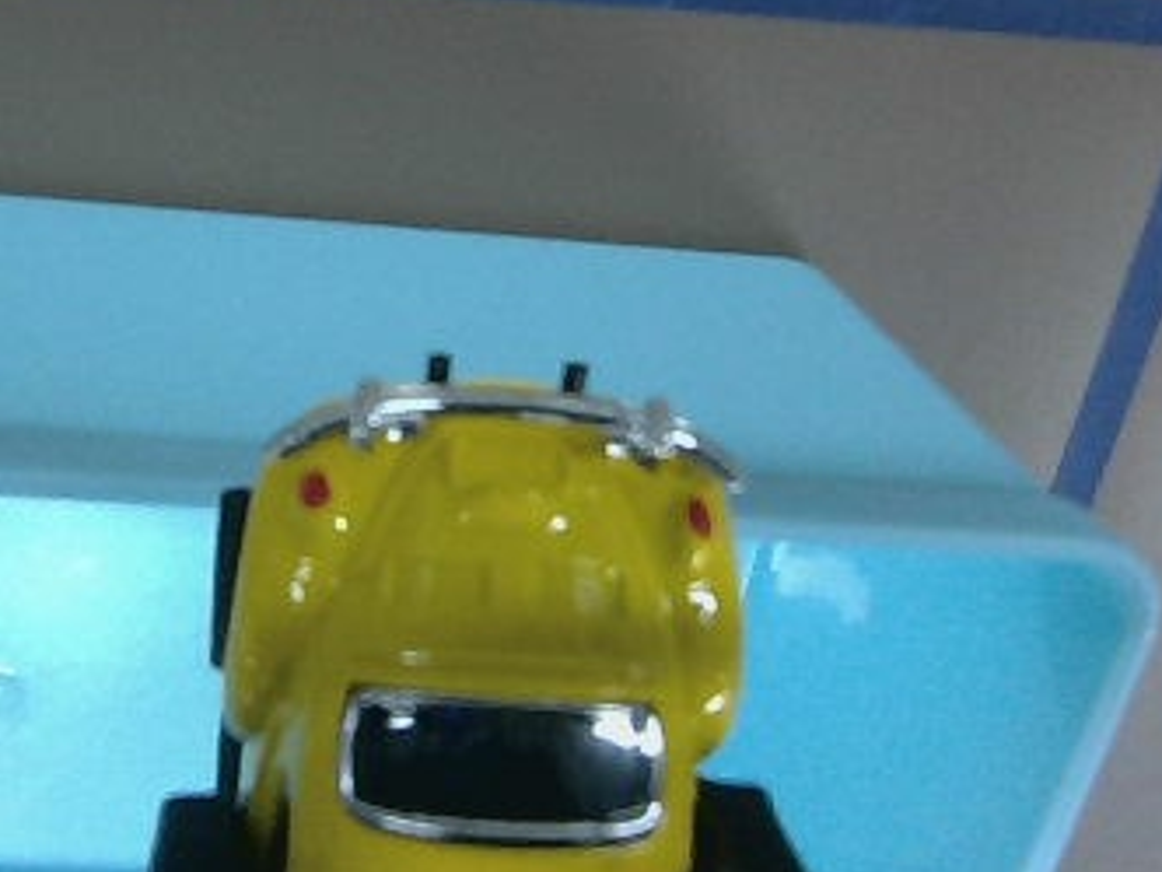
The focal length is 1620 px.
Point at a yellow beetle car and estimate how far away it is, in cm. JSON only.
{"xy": [484, 639], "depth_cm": 13.6}
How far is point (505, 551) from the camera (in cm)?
13.8
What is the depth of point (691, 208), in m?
0.296
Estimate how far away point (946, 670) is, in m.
0.258
